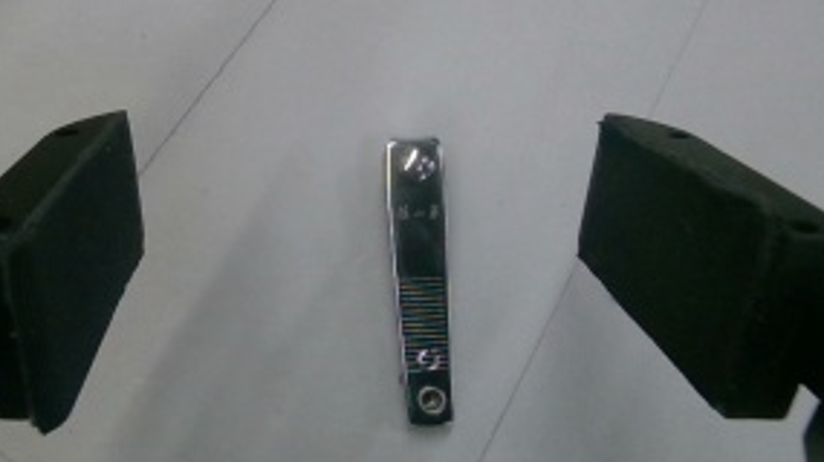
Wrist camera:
**Longest side of the nail clipper — how long? Tell me briefly.**
About 2.2 in, I think.

**width of the nail clipper? Answer in a sentence.**
I'd put it at 0.4 in.

**Checking: how far is the nail clipper from my camera right now? Tell me briefly.**
About 4.9 in.

